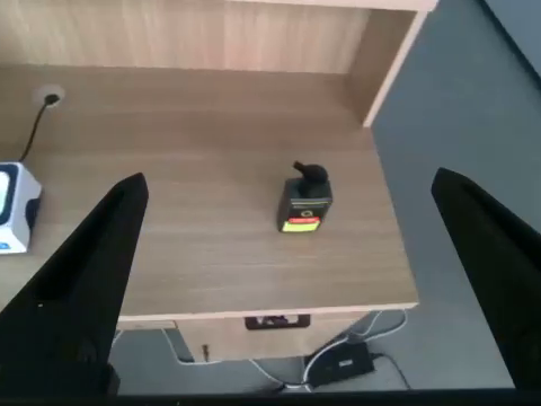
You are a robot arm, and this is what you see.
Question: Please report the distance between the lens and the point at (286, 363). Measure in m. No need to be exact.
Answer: 1.14 meters

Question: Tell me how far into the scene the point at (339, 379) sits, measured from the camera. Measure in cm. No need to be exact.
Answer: 114 centimeters

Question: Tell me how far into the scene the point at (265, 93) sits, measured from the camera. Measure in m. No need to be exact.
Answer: 0.66 meters

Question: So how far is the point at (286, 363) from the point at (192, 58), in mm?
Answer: 921 millimeters

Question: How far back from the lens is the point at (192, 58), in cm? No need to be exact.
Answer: 64 centimeters

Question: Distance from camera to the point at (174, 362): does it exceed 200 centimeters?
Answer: no

